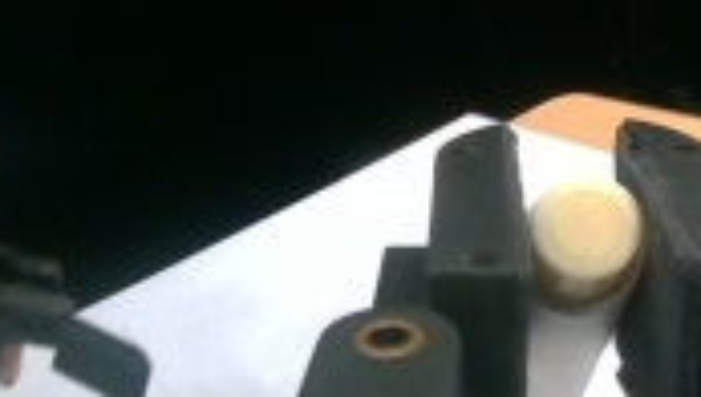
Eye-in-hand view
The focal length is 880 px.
* **depth to the spot at (257, 54) (meters):** 1.202
* **the spot at (107, 99) range from camera (meters):** 1.126
* **distance from camera to the spot at (634, 297) (meters):** 0.089
* **farther from camera (the spot at (91, 147) vs the spot at (512, 330)):** spot at (91, 147)
* **real distance the spot at (107, 99) to the spot at (168, 111) (meters):** 0.075
